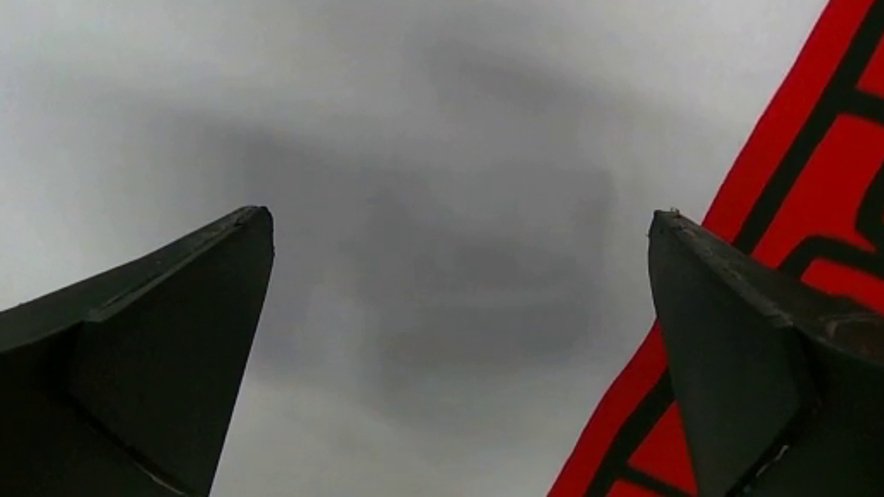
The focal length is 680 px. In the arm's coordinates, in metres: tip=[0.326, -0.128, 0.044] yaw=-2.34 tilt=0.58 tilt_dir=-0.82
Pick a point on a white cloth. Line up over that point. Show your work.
White cloth: pixel (465, 0)
Where the gripper would land: (457, 176)
Gap right in the picture ≈ 0.003 m
Gap up in the picture ≈ 0.046 m
Picture right, in the arm's axes = (cos(yaw), sin(yaw)) = (cos(-2.34), sin(-2.34)) = (-0.696, -0.718)
Picture up, in the arm's axes = (-sin(yaw), cos(yaw)) = (0.718, -0.696)
Move = gap right · picture right + gap up · picture up = 0.003 · (-0.696, -0.718) + 0.046 · (0.718, -0.696) = (0.031, -0.034) m
Goal = tip + move = (0.326, -0.128) + (0.031, -0.034) = (0.357, -0.162) m
Length of the move = √(0.031² + (-0.034)²) = 0.046 m
Lined up to begin with (within 0.02 m)? 0.046 ≥ 0.02, so no
